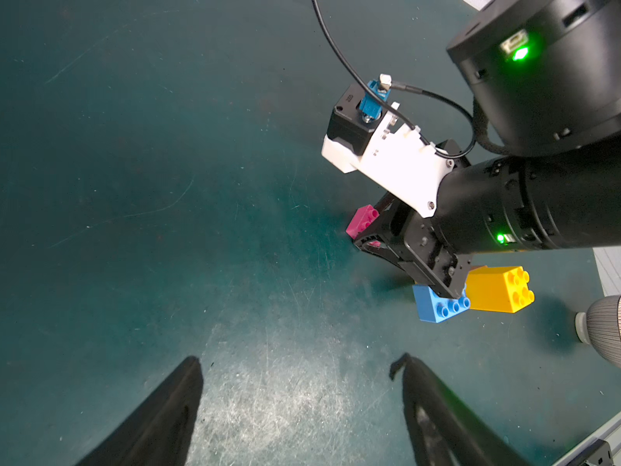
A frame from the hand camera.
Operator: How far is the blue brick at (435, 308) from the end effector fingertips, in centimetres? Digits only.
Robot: 18.0
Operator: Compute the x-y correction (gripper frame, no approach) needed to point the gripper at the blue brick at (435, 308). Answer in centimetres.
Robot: right 11.8 / down 7.5
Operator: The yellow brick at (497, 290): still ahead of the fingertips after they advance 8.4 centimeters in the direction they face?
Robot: Yes
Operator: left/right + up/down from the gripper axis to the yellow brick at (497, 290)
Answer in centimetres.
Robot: right 17.1 / down 6.1
